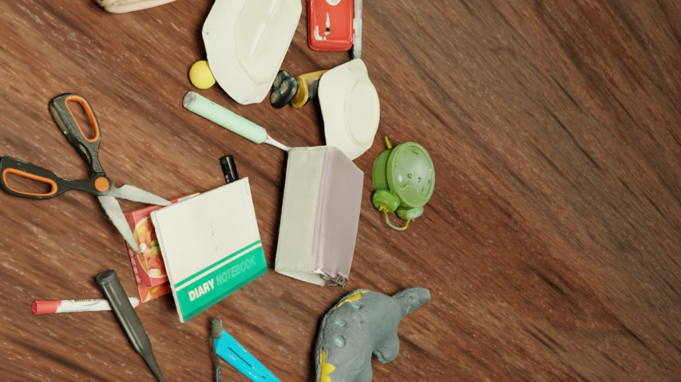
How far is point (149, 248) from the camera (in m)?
0.980
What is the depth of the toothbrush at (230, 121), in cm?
111.1
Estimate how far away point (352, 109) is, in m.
1.205
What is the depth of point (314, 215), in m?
1.093
